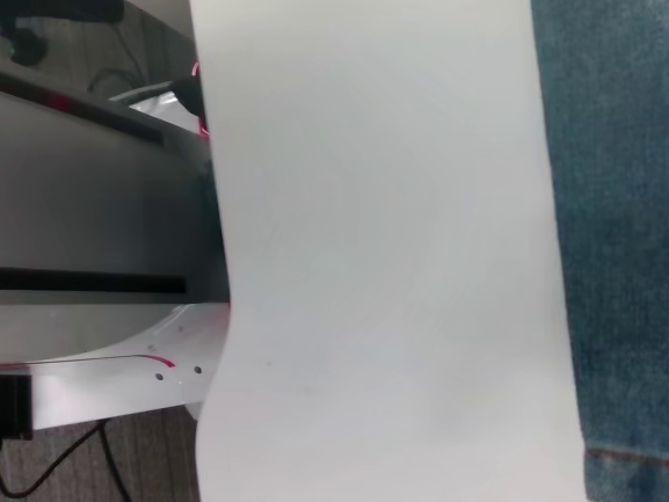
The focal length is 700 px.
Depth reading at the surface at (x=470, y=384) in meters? 0.230m
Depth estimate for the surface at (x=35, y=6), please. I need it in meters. 0.730m
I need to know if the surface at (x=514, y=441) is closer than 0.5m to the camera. yep
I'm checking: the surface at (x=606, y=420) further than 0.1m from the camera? yep
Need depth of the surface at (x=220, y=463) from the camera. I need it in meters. 0.266m
